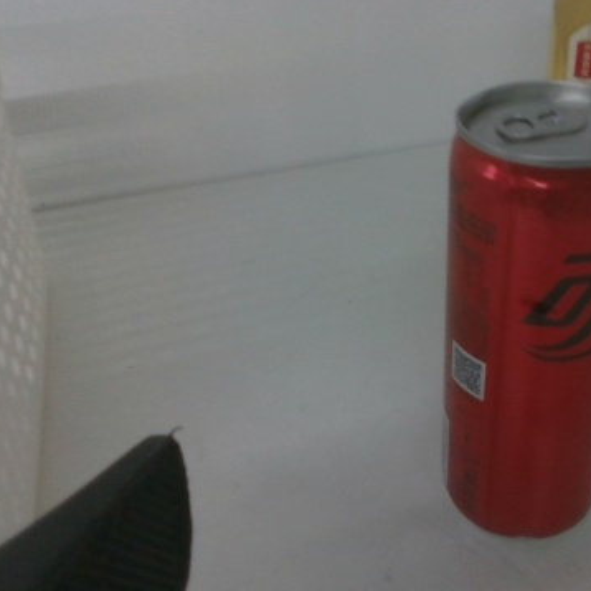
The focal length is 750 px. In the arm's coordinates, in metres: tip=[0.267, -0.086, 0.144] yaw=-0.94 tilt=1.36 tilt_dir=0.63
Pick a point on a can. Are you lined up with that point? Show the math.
Can: pixel (550, 311)
Where the gripper would land, going straight down: below the picture
Error right in the picture ≈ 0.039 m
Error up in the picture ≈ 0.078 m
Picture right, in the arm's axes = (cos(yaw), sin(yaw)) = (cos(-0.94), sin(-0.94)) = (0.590, -0.808)
Picture up, in the arm's axes = (-sin(yaw), cos(yaw)) = (0.808, 0.590)
Move = error right · picture right + error up · picture up = 0.039 · (0.590, -0.808) + 0.078 · (0.808, 0.590) = (0.086, 0.015) m
New position = tip + move = (0.267, -0.086) + (0.086, 0.015) = (0.353, -0.071) m
Length of the move = √(0.086² + 0.015²) = 0.087 m
Lined up (within 0.02 m)? 0.087 ≥ 0.02, so no
